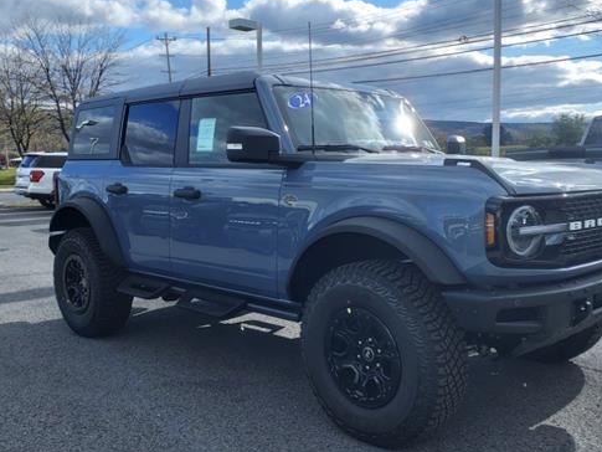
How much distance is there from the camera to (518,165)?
3.36 m

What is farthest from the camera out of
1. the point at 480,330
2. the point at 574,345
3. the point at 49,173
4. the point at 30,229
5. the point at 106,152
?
the point at 49,173

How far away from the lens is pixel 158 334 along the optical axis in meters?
5.53

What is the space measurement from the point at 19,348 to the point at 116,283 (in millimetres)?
912

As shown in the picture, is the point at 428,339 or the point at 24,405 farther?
the point at 24,405

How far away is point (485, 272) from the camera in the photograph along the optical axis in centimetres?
290

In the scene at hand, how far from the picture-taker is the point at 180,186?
4.47 m

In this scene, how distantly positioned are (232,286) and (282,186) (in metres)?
0.85

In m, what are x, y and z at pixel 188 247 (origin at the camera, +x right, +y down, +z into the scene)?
(-0.78, 0.15, 4.45)

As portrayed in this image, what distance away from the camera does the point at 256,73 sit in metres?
4.21

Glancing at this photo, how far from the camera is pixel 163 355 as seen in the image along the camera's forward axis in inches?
193

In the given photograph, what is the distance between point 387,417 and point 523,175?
138cm

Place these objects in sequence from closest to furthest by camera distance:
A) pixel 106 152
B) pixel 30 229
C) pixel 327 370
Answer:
pixel 327 370
pixel 106 152
pixel 30 229

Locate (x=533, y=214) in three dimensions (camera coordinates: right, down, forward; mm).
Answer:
(1097, -56, 2958)

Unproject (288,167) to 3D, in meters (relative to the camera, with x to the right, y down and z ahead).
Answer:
(-0.07, -0.35, 3.75)

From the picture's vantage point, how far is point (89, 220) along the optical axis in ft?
17.1

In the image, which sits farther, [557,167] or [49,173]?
[49,173]

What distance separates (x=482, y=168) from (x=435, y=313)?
2.41 feet

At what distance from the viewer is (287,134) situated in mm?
3899

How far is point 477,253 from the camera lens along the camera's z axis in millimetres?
2909

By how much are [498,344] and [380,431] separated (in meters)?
0.74

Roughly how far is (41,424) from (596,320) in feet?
10.1

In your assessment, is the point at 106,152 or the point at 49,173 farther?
the point at 49,173
